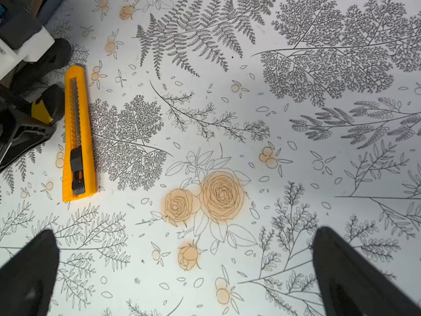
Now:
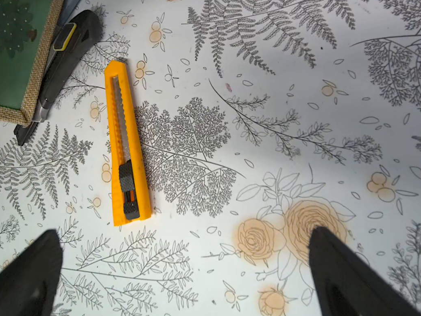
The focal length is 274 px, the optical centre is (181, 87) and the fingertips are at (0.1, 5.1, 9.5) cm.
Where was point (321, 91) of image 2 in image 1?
[231, 88]
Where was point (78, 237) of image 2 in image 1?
[30, 218]
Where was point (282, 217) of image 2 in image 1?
[199, 186]
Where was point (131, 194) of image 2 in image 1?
[79, 173]
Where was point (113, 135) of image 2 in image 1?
[68, 126]
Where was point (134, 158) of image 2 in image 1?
[85, 145]
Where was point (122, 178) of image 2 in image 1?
[72, 159]
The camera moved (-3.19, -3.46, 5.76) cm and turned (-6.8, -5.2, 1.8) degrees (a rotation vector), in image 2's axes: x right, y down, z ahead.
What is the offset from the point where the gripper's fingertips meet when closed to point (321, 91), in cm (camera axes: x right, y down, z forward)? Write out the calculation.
Match in image 1: (231, 88)
Lens distortion: small
With the camera's turn undone = (231, 88) rotated by (6.8, 5.2, -1.8) degrees = (257, 53)
Shift in x = 257 - 321 = -64 px
Pixels from centre = 257 - 181 = 76 px
Depth = (focal length * move right - pixels from centre * move ahead) / shift = (274 * (-3.19) - 76 * 5.76) / (-64) = (-874.06 - 437.76) / (-64) = -1311.82 / (-64) = 20.5 cm
Right of the camera = (x - centre x) * depth / focal length = (321 - 181) * 20.5 / 274 = 10.5 cm
Down from the camera = (y - centre y) * depth / focal length = (91 - 87) * 20.5 / 274 = 0.3 cm
Offset = (right, down, depth) - fingertips = (10.5, 0.3, 20.5) - (0.1, 5.1, 9.5) = (10.4, -4.8, 11.0) cm
Between the fingers? no
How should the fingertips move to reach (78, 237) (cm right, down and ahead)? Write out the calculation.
Match in image 1: (30, 218)
Lens distortion: small
With the camera's turn undone = (30, 218) rotated by (6.8, 5.2, -1.8) degrees = (70, 179)
Shift in y = 179 - 237 = -58 px
Pixels from centre = 179 - 87 = 92 px
Depth = (focal length * move down - pixels from centre * move ahead) / shift = (274 * (-3.46) - 92 * 5.76) / (-58) = (-948.04 - 529.92) / (-58) = -1477.96 / (-58) = 25.5 cm
Right of the camera ~ -9.7 cm
Down from the camera ~ 13.0 cm
Offset = (right, down, depth) - fingertips = (-9.7, 13.0, 25.5) - (0.1, 5.1, 9.5) = (-9.8, 7.9, 16.0) cm
Between the fingers? no
